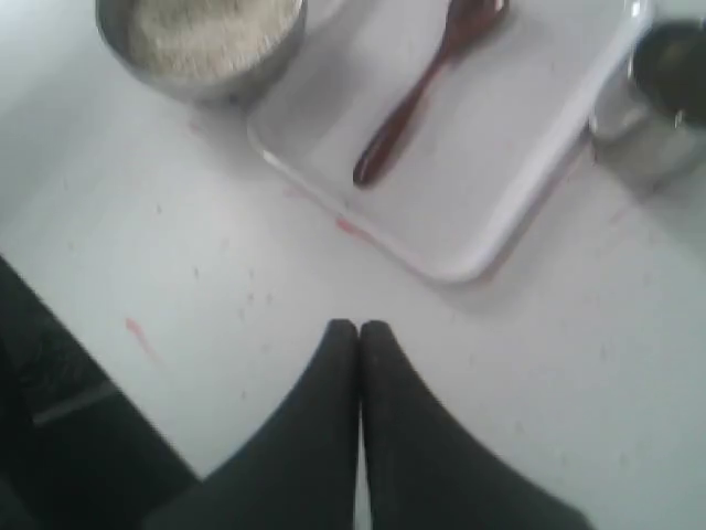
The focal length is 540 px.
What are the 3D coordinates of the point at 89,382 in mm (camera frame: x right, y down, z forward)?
(-173, 94, 362)

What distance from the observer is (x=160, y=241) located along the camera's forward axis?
1.273ft

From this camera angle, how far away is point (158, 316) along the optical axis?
36.8 cm

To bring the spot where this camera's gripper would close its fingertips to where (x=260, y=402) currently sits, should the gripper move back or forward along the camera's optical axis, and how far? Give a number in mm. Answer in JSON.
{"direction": "forward", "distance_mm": 224}

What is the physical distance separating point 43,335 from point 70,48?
245mm

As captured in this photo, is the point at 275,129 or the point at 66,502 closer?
the point at 66,502

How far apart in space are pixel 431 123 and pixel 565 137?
9.5 cm

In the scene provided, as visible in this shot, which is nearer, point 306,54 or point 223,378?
point 223,378

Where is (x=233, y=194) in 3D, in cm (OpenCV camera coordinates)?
(-8.6, -3.3, 39.7)

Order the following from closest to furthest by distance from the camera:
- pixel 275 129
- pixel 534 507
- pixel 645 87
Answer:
1. pixel 534 507
2. pixel 645 87
3. pixel 275 129

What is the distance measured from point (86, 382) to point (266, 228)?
0.155 meters

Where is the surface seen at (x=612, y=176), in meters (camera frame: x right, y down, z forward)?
(0.178, -0.043, 0.374)

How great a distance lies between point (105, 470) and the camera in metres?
0.342

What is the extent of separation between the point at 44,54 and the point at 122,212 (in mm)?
176

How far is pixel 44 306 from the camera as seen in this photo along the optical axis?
15.04 inches

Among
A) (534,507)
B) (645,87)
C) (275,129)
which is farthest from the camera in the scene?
(275,129)

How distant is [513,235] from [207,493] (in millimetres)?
333

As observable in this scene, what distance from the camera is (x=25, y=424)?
355mm

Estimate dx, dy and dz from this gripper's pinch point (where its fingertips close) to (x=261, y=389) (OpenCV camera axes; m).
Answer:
(-0.056, 0.063, 0.226)

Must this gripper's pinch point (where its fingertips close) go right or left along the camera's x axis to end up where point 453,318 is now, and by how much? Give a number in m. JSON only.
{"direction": "right", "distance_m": 0.067}

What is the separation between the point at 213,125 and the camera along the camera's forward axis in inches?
16.63

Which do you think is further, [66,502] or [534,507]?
[66,502]

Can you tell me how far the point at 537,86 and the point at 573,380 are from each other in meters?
0.216

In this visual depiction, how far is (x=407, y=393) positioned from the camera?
0.093m

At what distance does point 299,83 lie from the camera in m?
0.425

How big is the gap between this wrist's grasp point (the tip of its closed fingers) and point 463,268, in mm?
252

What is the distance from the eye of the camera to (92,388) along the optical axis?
36.1 cm
